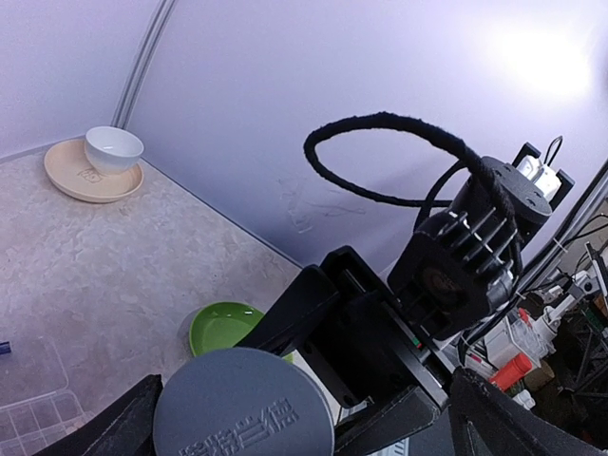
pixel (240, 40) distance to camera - 622 millimeters
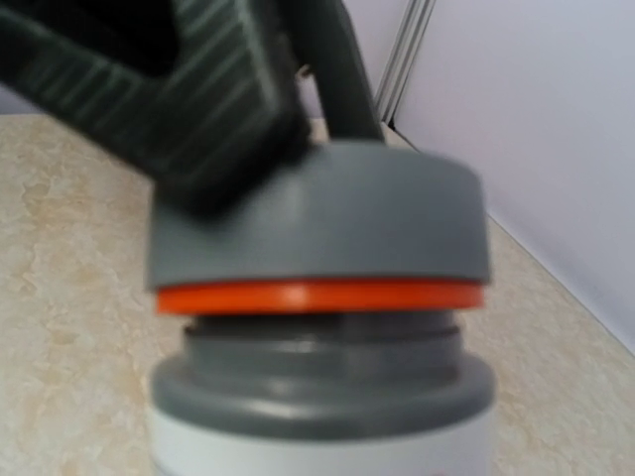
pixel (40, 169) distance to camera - 512 millimeters
